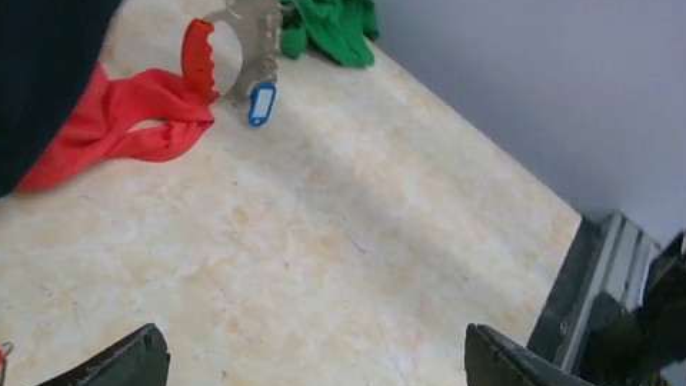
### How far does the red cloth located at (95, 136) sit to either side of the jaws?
Approximately 16.9 cm to the left.

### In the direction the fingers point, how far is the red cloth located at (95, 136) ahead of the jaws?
About 26.4 cm.

